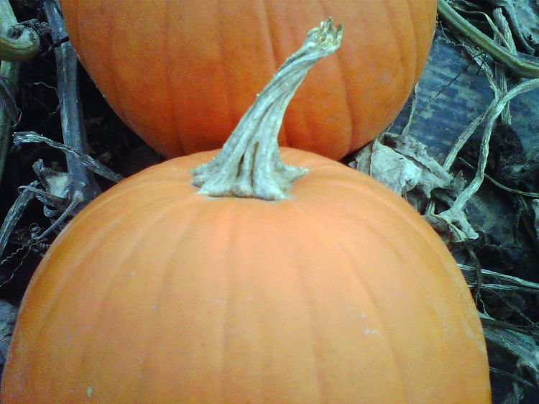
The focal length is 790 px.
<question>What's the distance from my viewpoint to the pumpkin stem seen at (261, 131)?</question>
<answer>~45.1 cm.</answer>
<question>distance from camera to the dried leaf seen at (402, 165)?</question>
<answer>~62.5 cm.</answer>
